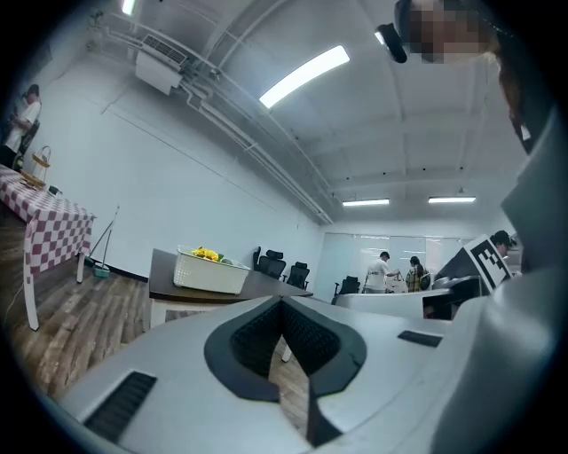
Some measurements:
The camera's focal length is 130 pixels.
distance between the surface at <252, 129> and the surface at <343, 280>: 4.44 meters
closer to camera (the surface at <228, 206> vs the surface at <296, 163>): the surface at <228, 206>
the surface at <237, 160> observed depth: 2.44 meters
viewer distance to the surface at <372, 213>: 3.87 meters
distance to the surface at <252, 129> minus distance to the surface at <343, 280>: -1.09 meters
